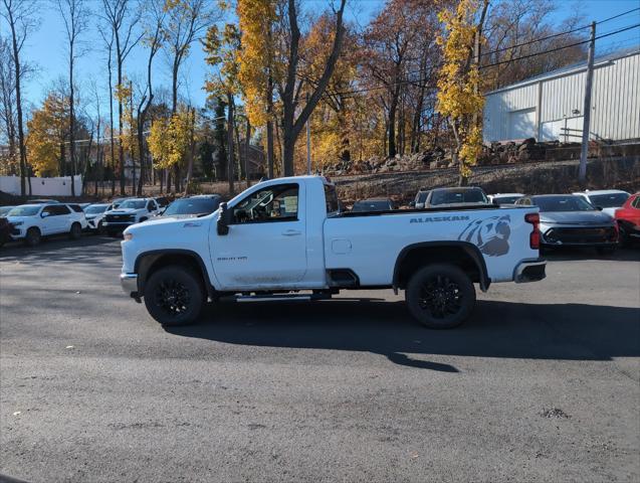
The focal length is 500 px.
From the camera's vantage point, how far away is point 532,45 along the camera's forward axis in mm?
48531

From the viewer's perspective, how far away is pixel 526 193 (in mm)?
22672

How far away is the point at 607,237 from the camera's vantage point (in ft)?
40.9

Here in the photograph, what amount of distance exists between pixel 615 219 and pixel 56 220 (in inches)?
830

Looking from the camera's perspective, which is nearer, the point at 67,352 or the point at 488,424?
the point at 488,424

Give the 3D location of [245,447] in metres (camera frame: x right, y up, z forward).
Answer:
(-0.55, -1.51, 3.64)

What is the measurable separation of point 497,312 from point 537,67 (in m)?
49.8

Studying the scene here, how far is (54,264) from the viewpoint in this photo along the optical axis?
1463 cm

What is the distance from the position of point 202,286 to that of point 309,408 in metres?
3.38

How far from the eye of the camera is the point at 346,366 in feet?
17.2

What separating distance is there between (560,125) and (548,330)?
2996 cm

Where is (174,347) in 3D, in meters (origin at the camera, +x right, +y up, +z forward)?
(-1.80, -1.31, 6.11)

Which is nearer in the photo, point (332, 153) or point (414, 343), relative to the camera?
point (414, 343)

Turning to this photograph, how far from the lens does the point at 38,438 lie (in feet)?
12.6

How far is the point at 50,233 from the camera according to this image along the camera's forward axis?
21.1 metres

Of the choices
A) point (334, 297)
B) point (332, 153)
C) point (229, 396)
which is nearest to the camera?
point (229, 396)

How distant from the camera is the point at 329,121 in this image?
45.4m

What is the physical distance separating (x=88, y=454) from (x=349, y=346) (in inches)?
123

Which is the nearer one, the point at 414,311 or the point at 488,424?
the point at 488,424

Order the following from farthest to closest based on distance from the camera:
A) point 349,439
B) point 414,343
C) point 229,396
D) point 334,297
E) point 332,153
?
1. point 332,153
2. point 334,297
3. point 414,343
4. point 229,396
5. point 349,439

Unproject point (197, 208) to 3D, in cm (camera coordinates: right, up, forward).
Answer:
(-357, 95, 1445)

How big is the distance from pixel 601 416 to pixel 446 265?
280cm

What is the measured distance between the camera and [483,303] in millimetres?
8086
